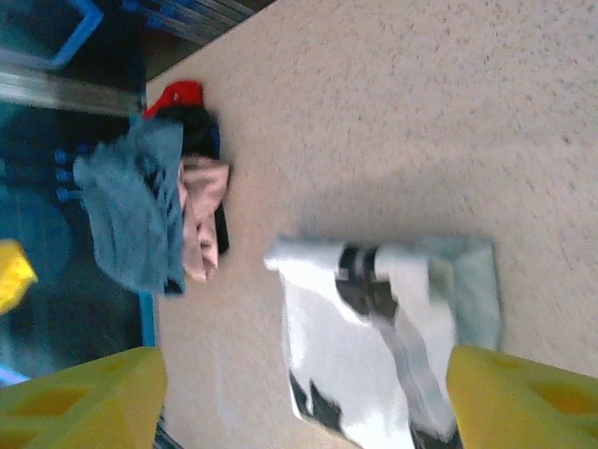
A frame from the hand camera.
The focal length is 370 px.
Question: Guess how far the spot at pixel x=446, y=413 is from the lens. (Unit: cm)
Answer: 27.1cm

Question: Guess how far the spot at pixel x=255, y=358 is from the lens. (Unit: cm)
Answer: 51.9cm

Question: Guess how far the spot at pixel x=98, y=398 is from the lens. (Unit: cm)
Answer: 6.6cm

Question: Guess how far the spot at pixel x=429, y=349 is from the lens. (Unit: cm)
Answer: 27.7cm

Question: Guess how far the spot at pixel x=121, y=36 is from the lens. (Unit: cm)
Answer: 52.6cm

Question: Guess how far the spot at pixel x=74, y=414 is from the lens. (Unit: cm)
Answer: 6.1cm

